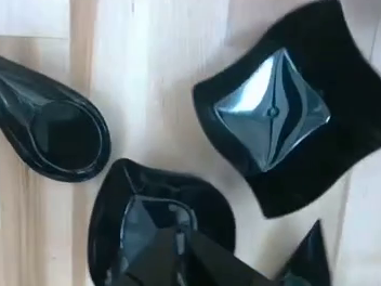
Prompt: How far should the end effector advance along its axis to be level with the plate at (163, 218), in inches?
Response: 3.0 inches.

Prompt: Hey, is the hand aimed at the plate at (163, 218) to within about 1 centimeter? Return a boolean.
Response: False

